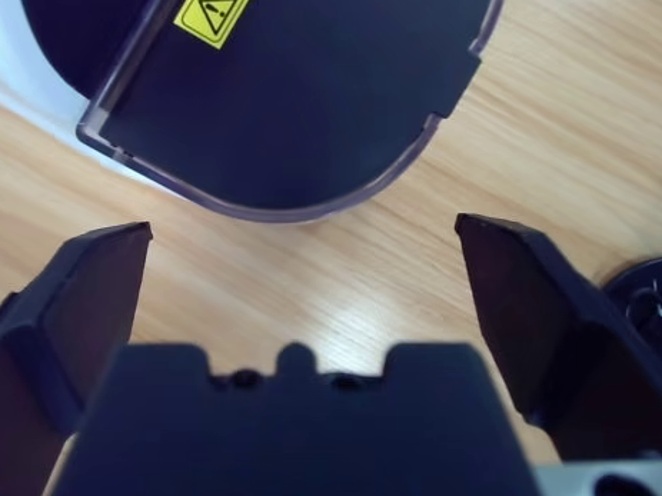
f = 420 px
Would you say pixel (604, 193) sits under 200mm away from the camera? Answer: No.
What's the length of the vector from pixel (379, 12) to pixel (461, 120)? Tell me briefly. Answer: The direct distance between pixel (379, 12) and pixel (461, 120) works out to 188mm.
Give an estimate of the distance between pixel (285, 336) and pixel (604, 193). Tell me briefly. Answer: The distance from pixel (285, 336) to pixel (604, 193) is 215mm.
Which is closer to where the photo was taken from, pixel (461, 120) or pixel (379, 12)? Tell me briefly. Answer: Looking at pixel (461, 120) and pixel (379, 12), what sits nearer the lens is pixel (379, 12).
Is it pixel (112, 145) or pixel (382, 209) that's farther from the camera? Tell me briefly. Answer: Between pixel (112, 145) and pixel (382, 209), the more distant from the lens is pixel (382, 209).
